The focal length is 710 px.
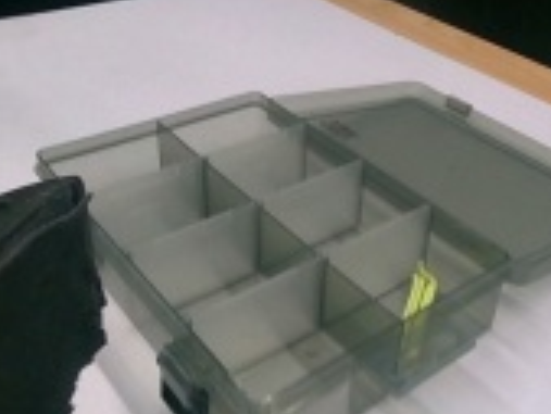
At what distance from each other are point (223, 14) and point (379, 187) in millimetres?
352

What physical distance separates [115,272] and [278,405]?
10.7 cm

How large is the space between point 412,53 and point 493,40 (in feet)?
3.773

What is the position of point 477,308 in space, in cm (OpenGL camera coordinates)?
(8.4, -4.2, -28.9)

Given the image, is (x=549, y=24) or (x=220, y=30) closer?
(x=220, y=30)

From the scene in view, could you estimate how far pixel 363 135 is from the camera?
1.428 feet

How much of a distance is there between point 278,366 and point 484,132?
0.771 feet

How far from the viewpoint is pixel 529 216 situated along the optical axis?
374 millimetres

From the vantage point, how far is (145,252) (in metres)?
0.301

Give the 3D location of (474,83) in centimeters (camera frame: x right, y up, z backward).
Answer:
(15.5, 9.6, -53.1)

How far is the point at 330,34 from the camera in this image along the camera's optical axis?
61.3 centimetres

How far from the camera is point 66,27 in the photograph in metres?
0.612

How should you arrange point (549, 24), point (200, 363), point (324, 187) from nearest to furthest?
point (200, 363) < point (324, 187) < point (549, 24)

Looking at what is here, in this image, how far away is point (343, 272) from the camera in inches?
11.15

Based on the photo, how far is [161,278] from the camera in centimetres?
31.3

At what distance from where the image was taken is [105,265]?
0.320 meters

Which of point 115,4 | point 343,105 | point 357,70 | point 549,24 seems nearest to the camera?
point 343,105

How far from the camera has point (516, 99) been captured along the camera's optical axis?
0.504 metres

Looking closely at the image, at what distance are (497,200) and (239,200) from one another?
0.146 m

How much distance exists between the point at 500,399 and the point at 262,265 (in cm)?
12.4

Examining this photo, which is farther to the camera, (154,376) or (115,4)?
(115,4)

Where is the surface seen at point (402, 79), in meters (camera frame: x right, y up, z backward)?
(0.099, 0.099, -0.536)

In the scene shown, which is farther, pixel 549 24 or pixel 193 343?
pixel 549 24
